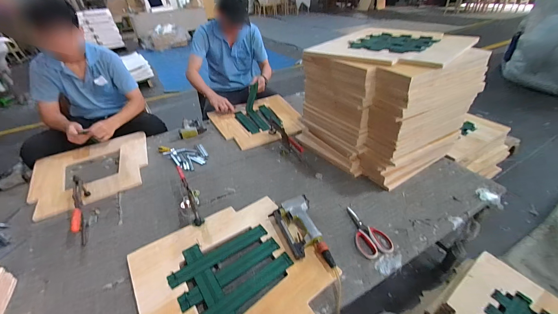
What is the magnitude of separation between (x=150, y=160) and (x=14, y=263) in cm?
55.2

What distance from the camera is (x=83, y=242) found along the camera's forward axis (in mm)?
815

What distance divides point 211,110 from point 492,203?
135.9 centimetres

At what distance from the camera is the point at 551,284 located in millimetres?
1070

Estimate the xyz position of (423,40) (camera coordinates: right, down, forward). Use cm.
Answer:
(54.3, -43.7, 92.3)

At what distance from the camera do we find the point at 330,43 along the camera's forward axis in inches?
38.14

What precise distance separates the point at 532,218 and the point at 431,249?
60.4cm

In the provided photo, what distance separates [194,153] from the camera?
3.820 feet

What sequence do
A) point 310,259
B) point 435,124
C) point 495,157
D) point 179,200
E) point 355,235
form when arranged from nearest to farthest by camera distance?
1. point 310,259
2. point 355,235
3. point 435,124
4. point 179,200
5. point 495,157

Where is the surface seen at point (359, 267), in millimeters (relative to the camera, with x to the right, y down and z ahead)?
(222, 305, 678)

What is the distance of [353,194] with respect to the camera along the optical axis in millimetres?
897

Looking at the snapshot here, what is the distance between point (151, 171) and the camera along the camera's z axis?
3.599 ft

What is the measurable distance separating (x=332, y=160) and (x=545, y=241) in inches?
44.46

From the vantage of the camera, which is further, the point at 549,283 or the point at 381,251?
the point at 549,283

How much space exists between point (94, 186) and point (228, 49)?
3.632 feet

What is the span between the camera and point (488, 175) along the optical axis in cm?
137.5

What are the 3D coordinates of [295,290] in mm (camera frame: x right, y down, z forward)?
(42, 342, 631)

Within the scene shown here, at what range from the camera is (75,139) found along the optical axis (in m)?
1.209

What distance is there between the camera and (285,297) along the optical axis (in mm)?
620

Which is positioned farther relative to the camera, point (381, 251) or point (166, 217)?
point (166, 217)

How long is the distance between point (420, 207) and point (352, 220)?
0.234 meters

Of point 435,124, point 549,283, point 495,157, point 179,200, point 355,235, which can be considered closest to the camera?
point 355,235

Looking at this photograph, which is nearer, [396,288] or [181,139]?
[396,288]
